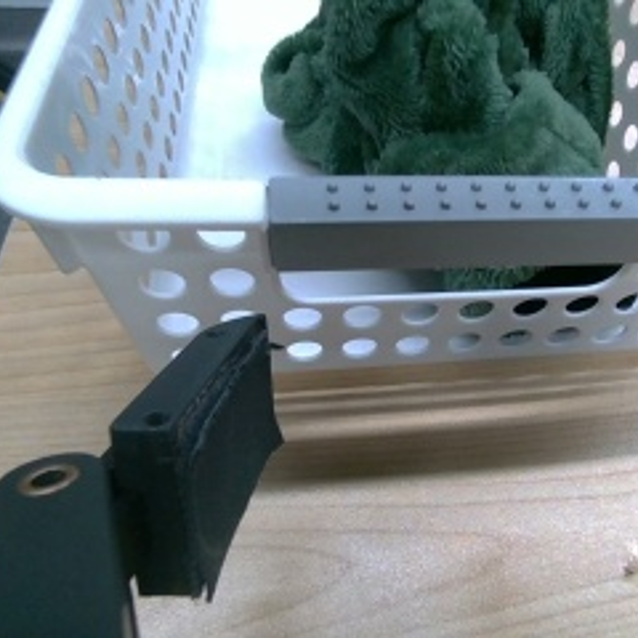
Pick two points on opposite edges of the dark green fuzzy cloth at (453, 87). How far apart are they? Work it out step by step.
Physical size: about 12.1 cm
Opposite edges: (264, 87), (610, 87)
Size in pixels = 610 - 264 = 346 px
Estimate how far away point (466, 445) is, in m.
0.158
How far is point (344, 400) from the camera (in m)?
0.163
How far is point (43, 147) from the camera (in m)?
0.107
